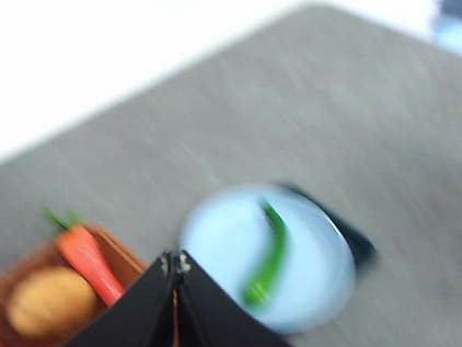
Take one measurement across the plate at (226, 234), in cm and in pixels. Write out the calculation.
Physical size ≈ 23.3 cm
Edge pixels: (215, 192), (335, 312)
Apparent size = √((335 − 215)² + (312 − 192)²) = 170 px
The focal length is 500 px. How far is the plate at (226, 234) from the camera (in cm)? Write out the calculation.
Distance = focal length × physical size / apparent size = 500 × 23.3 / 170 = 68.5 cm
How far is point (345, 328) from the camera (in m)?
0.56
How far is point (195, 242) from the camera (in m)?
0.65
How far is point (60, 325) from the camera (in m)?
0.56
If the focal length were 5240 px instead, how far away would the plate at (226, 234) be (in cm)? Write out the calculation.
Distance = focal length × physical size / apparent size = 5240 × 23.3 / 170 = 718.2 cm
